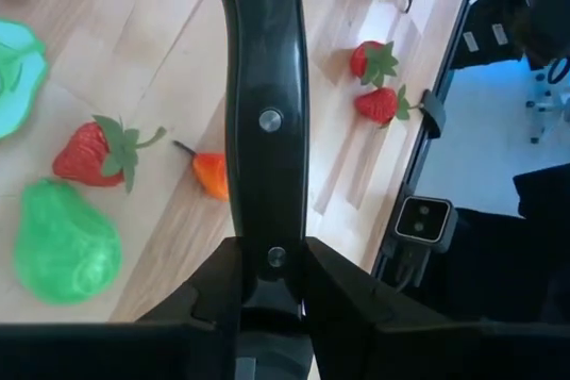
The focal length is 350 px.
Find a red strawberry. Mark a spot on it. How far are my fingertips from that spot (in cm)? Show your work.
Where the fingertips would meet: at (275, 253), depth ~ 11.0 cm
Red strawberry: at (96, 162), depth ~ 15.4 cm
Ahead = object depth - fingertip depth = 15.4 - 11.0 = 4.4 cm
Right of the fingertips ~ -7.6 cm
Down from the fingertips ~ -3.3 cm
Straight-line distance = sqrt(ahead**2 + right**2 + down**2) = sqrt(4.4**2 + (-7.6)**2 + (-3.3)**2) = 9.4 cm
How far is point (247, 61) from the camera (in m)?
0.088
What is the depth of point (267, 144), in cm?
9.2
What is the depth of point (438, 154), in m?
2.162
